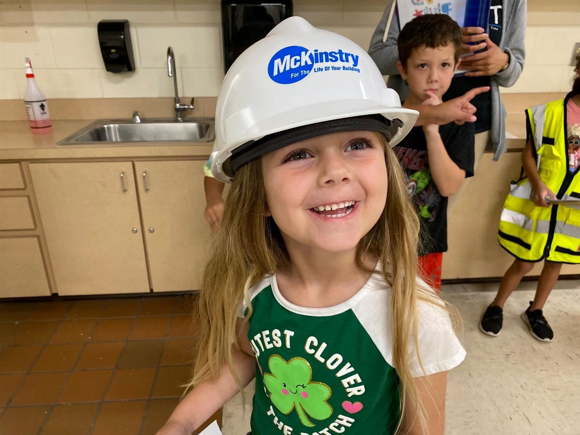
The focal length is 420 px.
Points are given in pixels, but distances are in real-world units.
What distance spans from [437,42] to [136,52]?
5.47ft

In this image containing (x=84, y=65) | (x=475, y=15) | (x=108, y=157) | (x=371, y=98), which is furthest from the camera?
(x=84, y=65)

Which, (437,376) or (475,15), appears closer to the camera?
(437,376)

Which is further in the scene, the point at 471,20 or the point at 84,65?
the point at 84,65

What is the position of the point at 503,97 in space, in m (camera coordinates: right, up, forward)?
(1.25, 0.70, 2.49)

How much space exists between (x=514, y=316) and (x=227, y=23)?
6.68 feet

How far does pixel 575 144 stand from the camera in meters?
1.70

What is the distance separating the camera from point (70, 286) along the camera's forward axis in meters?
2.21

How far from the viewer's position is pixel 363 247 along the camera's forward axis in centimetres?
83

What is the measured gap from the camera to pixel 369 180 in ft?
2.18

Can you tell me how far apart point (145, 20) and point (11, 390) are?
1.86 metres

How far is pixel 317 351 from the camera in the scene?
29.3 inches

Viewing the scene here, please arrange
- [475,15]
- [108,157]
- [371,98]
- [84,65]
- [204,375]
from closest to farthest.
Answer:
[371,98] → [204,375] → [475,15] → [108,157] → [84,65]

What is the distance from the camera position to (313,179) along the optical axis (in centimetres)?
65

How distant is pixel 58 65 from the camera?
2.30 meters

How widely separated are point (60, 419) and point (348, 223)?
1531 millimetres

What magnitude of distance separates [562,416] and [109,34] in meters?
2.62

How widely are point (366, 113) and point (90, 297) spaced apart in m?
2.18

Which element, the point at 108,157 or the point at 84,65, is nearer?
the point at 108,157

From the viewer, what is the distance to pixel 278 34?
648mm

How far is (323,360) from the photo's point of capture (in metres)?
0.74

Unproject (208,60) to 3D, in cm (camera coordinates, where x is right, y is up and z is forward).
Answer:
(-45, 86, 233)

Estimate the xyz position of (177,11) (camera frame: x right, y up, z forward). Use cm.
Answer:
(-59, 109, 223)
